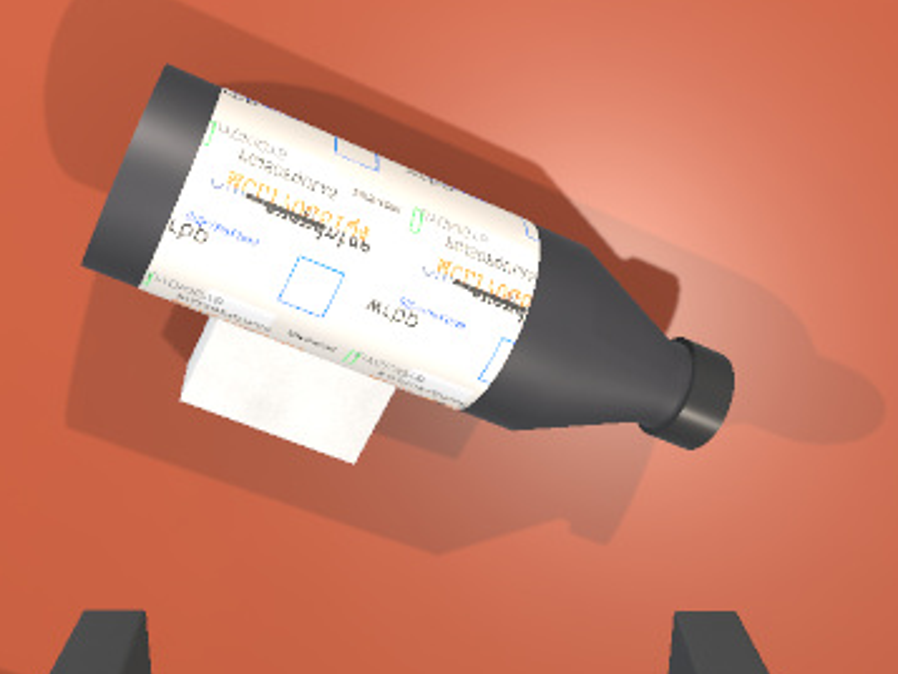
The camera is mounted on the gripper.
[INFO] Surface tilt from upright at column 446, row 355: 80°
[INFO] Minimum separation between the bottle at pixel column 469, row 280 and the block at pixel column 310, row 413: 5 mm
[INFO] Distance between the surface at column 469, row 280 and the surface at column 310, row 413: 75 mm
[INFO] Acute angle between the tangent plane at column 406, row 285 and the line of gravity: 72°
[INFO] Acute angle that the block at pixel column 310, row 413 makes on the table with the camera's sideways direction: 27°
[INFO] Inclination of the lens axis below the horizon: 62°
